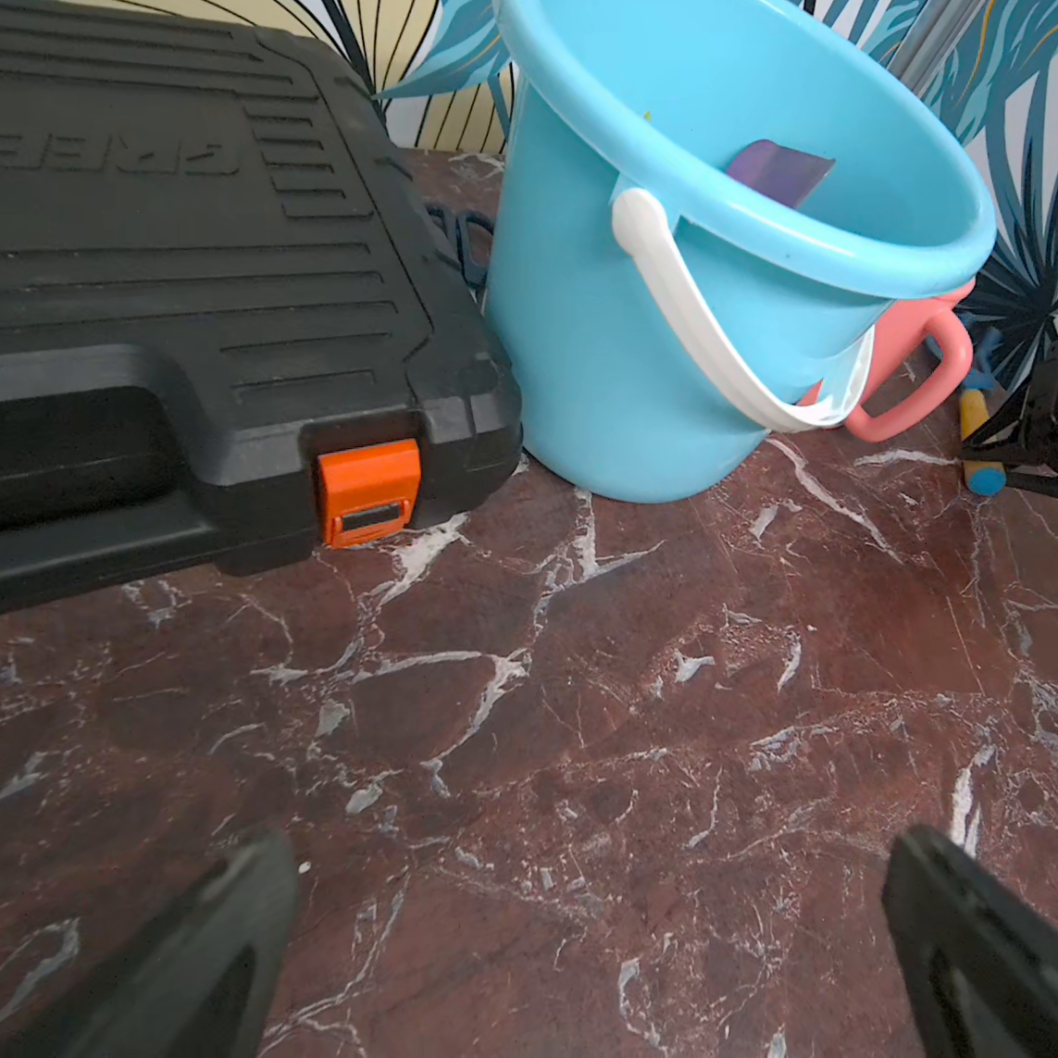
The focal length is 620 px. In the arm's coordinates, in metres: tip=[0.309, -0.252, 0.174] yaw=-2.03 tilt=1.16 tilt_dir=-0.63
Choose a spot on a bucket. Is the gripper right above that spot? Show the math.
Bucket: at (589, 381)
Spot straight below the gripper: (419, 943)
Offset right in the picture ≈ 0.029 m
Offset up in the picture ≈ 0.191 m
Picture right, in the arm's axes = (cos(yaw), sin(yaw)) = (cos(-2.03), sin(-2.03)) = (-0.443, -0.896)
Picture up, in the arm's axes = (-sin(yaw), cos(yaw)) = (0.896, -0.443)
Move = offset right × picture right + offset up × picture up = 0.029 × (-0.443, -0.896) + 0.191 × (0.896, -0.443) = (0.158, -0.111) m
Goal = tip + move = (0.309, -0.252) + (0.158, -0.111) = (0.467, -0.363) m
Length of the move = √(0.158² + (-0.111)²) = 0.193 m
Lined up (within 0.02 m)? 0.193 ≥ 0.02, so no
